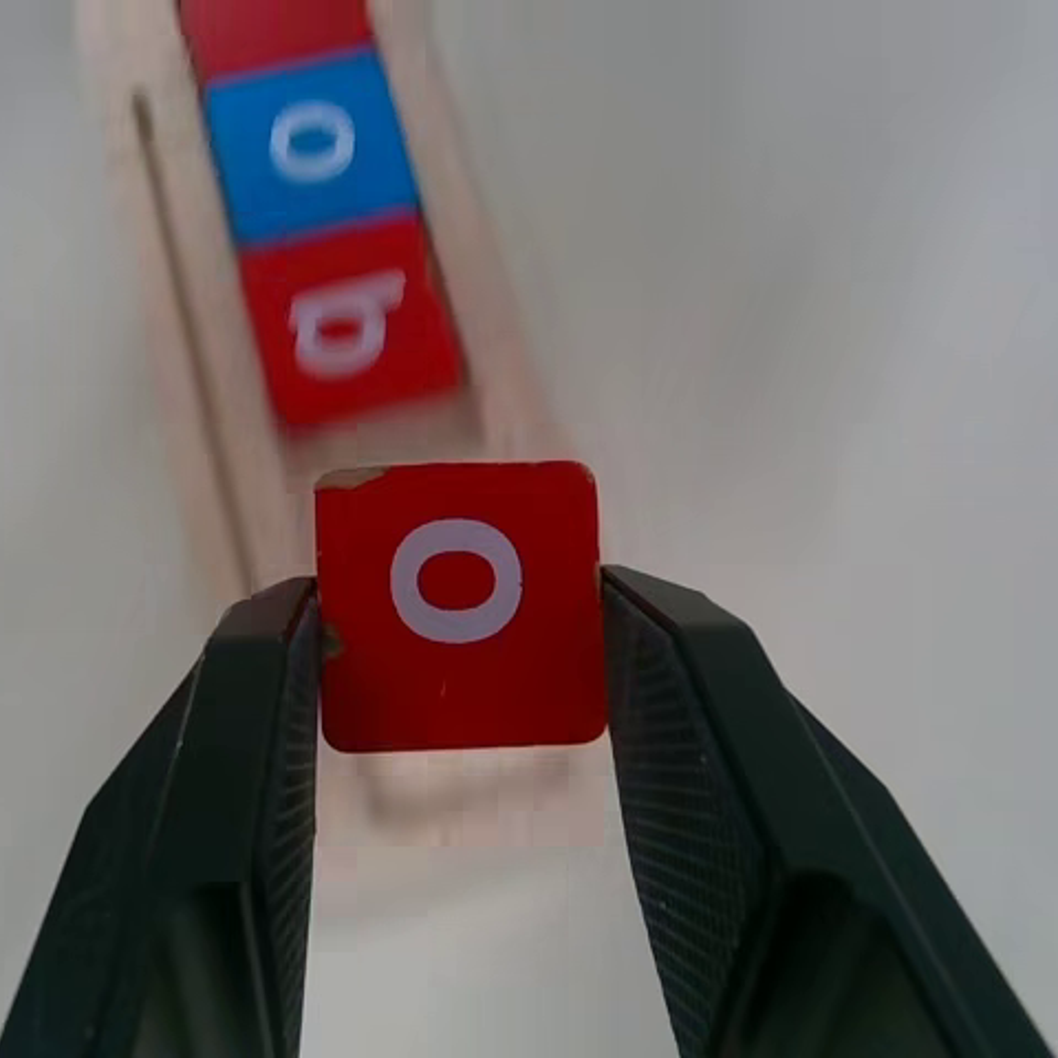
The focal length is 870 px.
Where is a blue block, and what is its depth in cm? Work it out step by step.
Pixel: (307, 137)
Edges: (219, 168), (398, 122)
Size in pixels = √((398 − 219)² + (168 − 122)²) = 185 px
Actual size ≈ 3.4 cm
Depth = focal length × actual size ÷ size in pixels = 870 × 3.4 ÷ 185 = 16.0 cm
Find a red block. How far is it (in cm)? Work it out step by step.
Pixel: (459, 567)
Edges: (454, 466), (466, 746)
Size in pixels = √((466 − 454)² + (746 − 466)²) = 280 px
Actual size ≈ 3.1 cm
Depth = focal length × actual size ÷ size in pixels = 870 × 3.1 ÷ 280 = 9.6 cm
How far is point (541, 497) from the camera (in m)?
0.099
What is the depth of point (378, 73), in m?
0.160
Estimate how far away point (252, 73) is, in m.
0.160
